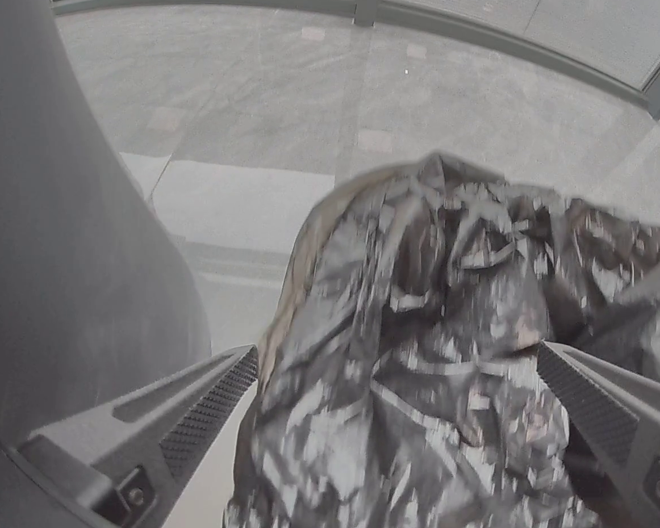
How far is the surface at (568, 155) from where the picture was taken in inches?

I'd estimate 20.7 inches.

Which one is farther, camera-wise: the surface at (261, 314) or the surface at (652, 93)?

the surface at (652, 93)

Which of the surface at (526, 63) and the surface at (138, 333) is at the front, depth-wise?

The surface at (138, 333) is nearer.

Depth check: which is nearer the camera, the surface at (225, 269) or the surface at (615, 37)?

It's the surface at (225, 269).

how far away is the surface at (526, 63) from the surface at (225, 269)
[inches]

They're about 46.3 inches apart.

